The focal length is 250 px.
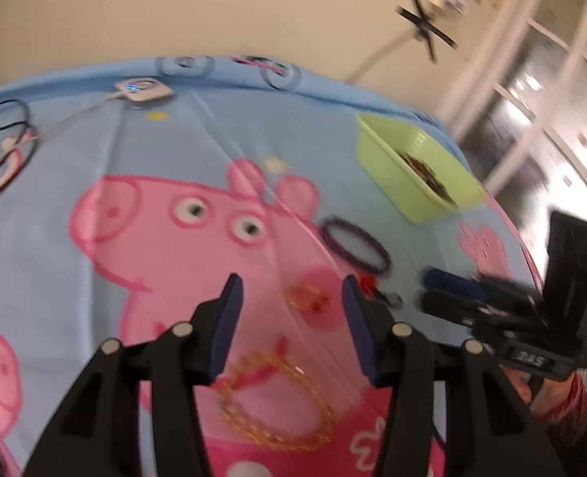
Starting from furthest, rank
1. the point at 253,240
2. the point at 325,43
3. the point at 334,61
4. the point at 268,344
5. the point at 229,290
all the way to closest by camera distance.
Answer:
1. the point at 334,61
2. the point at 325,43
3. the point at 253,240
4. the point at 268,344
5. the point at 229,290

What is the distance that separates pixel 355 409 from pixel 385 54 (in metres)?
0.581

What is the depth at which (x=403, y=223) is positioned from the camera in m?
0.260

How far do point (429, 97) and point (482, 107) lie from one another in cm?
18.5

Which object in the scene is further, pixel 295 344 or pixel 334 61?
pixel 334 61

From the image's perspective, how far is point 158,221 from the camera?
16.4 centimetres

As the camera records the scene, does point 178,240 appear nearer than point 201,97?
Yes

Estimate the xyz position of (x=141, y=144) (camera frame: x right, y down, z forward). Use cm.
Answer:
(-14.8, -8.9, 20.2)

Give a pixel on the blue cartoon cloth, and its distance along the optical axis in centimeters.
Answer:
(188, 135), 23.2 centimeters

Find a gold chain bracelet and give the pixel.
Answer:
[275,402]

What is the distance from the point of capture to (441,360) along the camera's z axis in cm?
6.6

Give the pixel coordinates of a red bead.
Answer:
(308, 296)

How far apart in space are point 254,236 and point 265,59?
1.039ft

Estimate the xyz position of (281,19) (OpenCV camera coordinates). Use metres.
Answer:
(-0.019, -0.347, 0.292)

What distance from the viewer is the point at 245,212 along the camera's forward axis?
196mm

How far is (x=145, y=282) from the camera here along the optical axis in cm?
13.6

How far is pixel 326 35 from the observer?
1.112 feet

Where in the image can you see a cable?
[81,113]

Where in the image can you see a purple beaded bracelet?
(355, 250)

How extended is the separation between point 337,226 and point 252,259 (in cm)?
8.6

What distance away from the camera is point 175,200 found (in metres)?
0.180

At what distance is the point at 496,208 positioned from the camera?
41.8 cm
